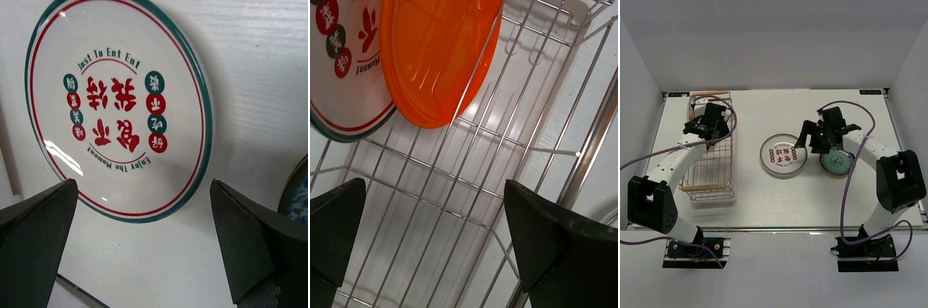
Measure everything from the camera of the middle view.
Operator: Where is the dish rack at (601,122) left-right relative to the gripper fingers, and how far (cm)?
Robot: right 10.3
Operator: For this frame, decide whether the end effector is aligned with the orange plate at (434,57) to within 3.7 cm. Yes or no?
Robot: Yes
